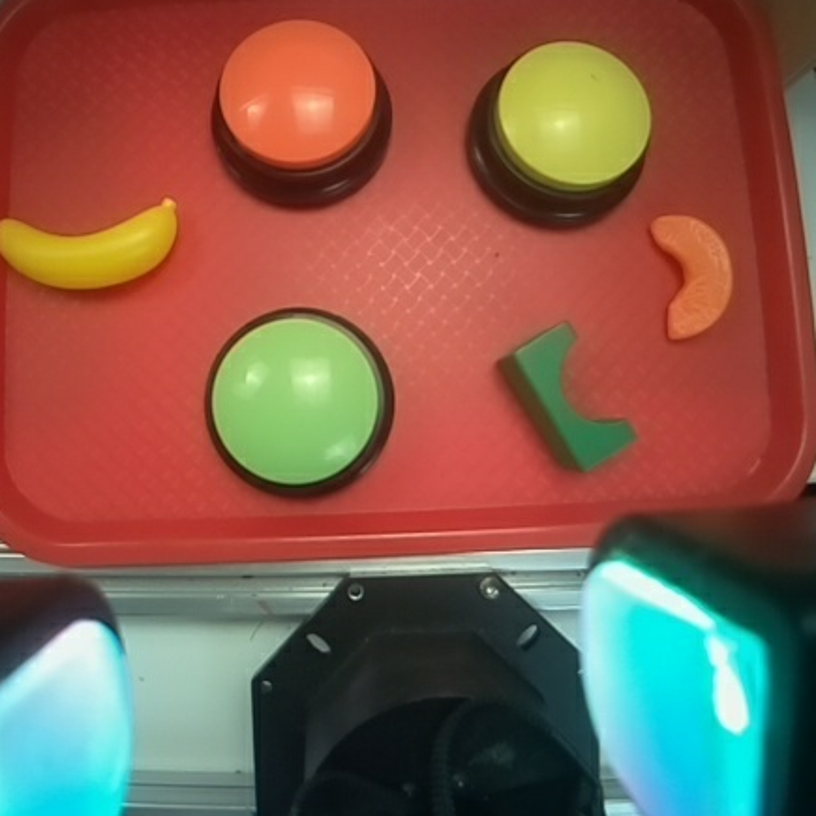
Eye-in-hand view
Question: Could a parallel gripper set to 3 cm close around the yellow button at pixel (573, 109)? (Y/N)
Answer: N

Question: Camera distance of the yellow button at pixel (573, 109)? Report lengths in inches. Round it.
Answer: 10 in

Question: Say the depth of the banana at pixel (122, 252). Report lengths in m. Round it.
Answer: 0.26 m

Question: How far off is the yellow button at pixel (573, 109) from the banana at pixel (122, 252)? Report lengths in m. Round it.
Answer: 0.20 m

